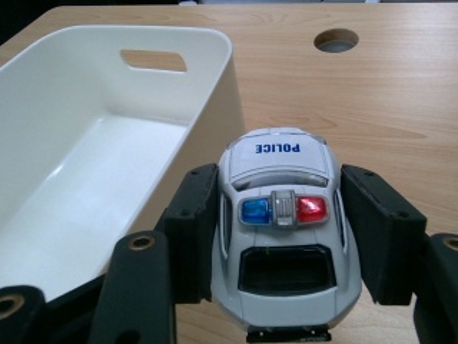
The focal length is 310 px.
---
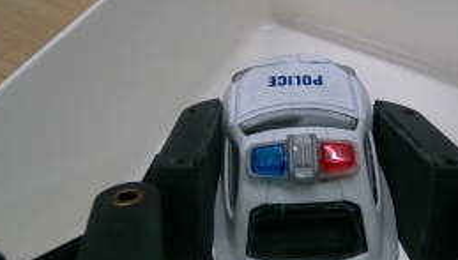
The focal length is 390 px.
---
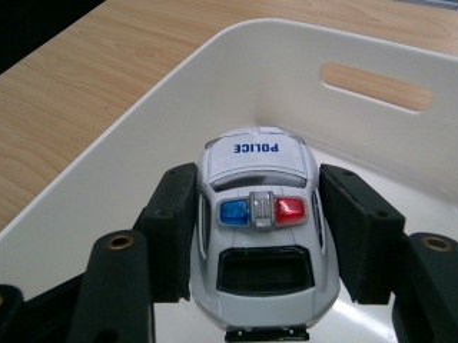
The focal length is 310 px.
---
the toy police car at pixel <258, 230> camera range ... 82 millimeters.
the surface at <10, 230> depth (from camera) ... 141 millimeters.
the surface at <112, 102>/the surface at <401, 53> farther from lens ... The surface at <112, 102>.
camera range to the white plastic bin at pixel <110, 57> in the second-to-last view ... 199 millimeters.
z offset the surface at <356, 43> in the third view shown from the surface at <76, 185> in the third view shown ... 26 millimeters.
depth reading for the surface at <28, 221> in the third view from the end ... 287 millimeters.
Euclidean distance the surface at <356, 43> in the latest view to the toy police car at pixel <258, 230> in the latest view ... 158 millimeters.
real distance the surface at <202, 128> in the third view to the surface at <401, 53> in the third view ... 134 millimeters.
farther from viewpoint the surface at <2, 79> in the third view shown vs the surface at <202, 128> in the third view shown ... The surface at <2, 79> in the third view shown.
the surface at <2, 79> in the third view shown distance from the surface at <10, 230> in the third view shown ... 327 millimeters.
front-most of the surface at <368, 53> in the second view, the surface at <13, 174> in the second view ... The surface at <13, 174> in the second view.
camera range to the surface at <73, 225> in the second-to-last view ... 218 millimeters.
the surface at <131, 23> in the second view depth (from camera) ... 201 millimeters.
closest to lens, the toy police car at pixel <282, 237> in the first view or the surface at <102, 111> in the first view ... The toy police car at pixel <282, 237> in the first view.
